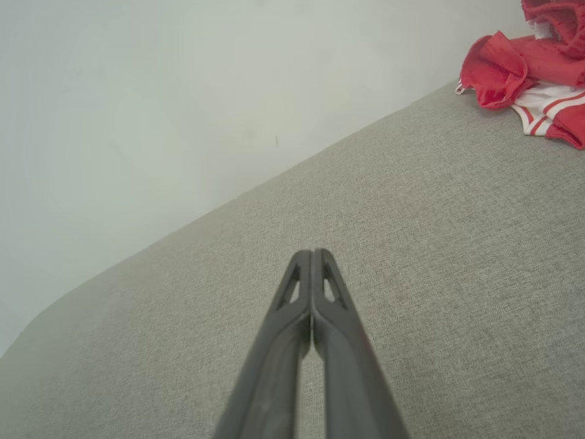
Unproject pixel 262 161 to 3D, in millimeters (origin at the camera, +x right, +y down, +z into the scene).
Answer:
(-54, -105, 617)

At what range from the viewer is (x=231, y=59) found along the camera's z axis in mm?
528

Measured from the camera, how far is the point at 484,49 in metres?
0.292

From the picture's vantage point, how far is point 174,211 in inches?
26.94

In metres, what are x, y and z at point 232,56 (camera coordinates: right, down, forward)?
(-0.091, -0.251, 0.524)

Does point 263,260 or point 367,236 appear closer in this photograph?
point 367,236

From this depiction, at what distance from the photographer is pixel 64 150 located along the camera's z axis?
627 mm

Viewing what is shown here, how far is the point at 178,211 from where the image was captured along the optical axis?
0.686m

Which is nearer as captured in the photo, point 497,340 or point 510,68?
point 497,340

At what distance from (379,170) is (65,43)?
0.530 metres

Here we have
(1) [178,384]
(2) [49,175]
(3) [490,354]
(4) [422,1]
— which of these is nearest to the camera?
(3) [490,354]

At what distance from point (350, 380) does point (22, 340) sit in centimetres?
68.3

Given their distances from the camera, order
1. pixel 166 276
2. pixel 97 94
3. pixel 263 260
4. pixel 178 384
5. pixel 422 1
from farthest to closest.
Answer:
pixel 97 94 > pixel 422 1 > pixel 166 276 > pixel 263 260 > pixel 178 384

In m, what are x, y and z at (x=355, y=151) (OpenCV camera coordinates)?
(0.069, -0.076, 0.368)

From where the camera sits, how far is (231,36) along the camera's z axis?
1.672 feet

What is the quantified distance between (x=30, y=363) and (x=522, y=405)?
521 millimetres

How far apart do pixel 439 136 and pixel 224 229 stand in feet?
0.809

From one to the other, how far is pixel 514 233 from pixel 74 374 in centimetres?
39.2

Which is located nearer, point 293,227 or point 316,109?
point 293,227

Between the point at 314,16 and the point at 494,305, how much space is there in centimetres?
47.8

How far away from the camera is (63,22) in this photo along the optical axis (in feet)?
1.687

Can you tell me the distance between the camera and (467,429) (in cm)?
13.2

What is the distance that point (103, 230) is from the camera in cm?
72.0
